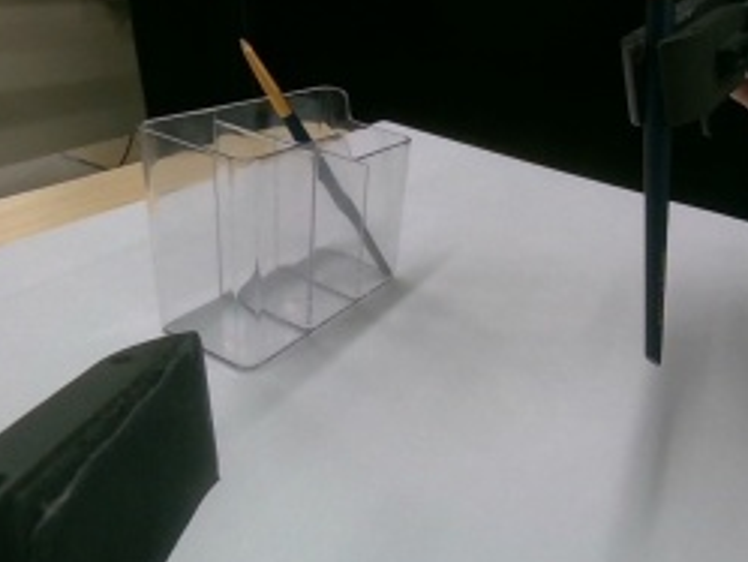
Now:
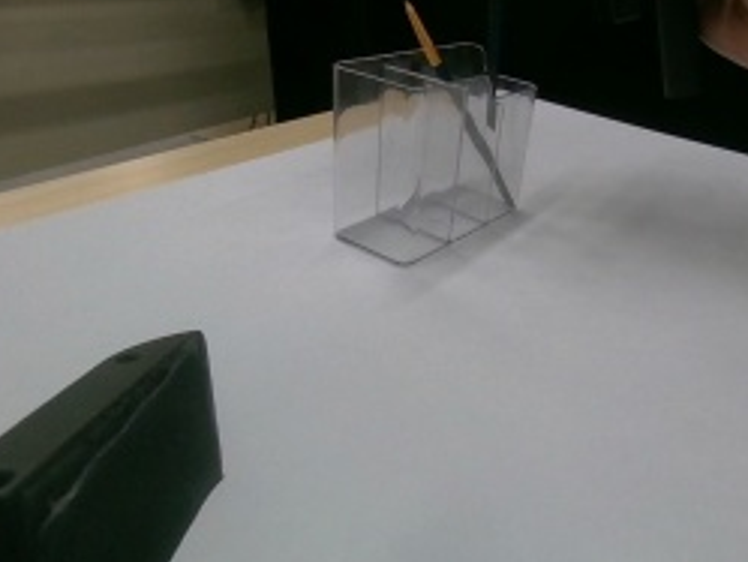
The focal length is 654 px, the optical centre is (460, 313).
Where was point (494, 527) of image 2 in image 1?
out of view
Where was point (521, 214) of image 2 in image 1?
[400, 285]
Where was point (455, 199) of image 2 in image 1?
[315, 270]
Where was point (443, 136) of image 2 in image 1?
[291, 209]
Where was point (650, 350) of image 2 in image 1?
[553, 471]
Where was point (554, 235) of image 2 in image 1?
[440, 311]
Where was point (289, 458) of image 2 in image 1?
out of view
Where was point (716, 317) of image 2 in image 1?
[628, 413]
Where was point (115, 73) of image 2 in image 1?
out of view
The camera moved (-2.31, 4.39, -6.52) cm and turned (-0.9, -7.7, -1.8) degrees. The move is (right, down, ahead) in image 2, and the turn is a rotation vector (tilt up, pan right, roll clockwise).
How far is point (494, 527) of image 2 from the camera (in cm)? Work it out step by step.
In image 1: out of view, so can't triangulate
Estimated depth ≈ 22.5 cm
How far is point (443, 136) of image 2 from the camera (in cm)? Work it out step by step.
In image 1: (291, 209)
Lens distortion: small
Without the rotation = (291, 209) rotated by (0.9, 7.7, 1.8) degrees = (385, 197)
Parallax in y = 197 − 136 = 61 px
Pixels from centre = 197 − 313 = -116 px
Depth = (focal length × move down − pixels from centre × move ahead) ÷ parallax = (654 × 4.39 − (-116) × (-6.52)) ÷ 61 = (2871.06 − 756.32) ÷ 61 = 2114.74 ÷ 61 = 34.7 cm
